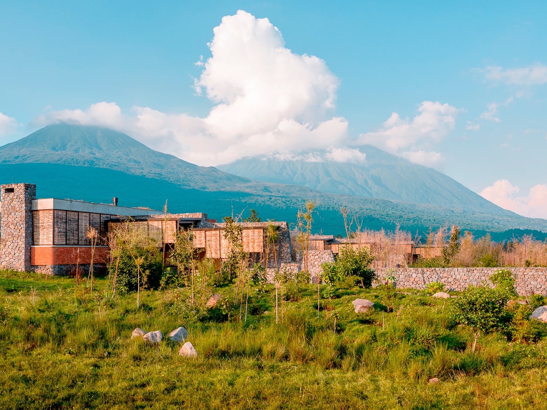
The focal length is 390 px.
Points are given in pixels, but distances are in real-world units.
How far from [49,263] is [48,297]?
7806 millimetres

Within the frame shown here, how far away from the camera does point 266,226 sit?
58.7ft

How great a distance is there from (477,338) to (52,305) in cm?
991

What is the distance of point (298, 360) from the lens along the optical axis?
6871 millimetres

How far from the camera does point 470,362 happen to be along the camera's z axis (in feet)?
22.2

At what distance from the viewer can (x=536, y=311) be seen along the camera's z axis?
9277 millimetres

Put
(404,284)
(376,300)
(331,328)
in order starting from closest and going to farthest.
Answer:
1. (331,328)
2. (376,300)
3. (404,284)

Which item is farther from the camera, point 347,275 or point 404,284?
point 404,284

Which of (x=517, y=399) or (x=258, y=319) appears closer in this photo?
(x=517, y=399)

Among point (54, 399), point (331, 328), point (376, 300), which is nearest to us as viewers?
point (54, 399)

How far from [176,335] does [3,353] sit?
3029 millimetres

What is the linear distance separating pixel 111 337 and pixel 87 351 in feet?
2.41

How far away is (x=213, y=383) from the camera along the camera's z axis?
19.1 ft

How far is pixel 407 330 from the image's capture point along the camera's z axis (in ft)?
26.4

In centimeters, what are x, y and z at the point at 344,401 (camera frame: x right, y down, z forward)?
(97, 271, 544)

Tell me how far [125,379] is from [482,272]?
15525 mm

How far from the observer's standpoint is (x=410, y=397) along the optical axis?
5.57m

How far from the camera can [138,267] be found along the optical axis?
1045cm

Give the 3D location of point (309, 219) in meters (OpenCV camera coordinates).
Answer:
(0.92, 0.39, 10.22)

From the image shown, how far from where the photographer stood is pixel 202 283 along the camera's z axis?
974 cm

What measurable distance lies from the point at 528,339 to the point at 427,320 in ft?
5.86

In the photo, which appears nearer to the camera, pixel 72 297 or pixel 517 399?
pixel 517 399

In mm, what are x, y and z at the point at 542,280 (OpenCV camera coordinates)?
(10886, 3078, 16486)
